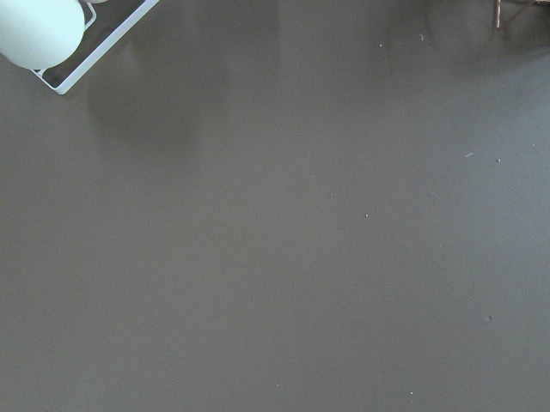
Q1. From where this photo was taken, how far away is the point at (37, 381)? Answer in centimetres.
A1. about 37.6 cm

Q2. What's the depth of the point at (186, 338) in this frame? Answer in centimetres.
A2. about 38.6 cm

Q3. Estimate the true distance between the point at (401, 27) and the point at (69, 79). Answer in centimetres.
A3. about 34.8 cm

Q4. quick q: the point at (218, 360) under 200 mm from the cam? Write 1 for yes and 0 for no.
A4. 0

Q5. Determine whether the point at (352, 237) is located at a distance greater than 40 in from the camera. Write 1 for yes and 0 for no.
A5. 0

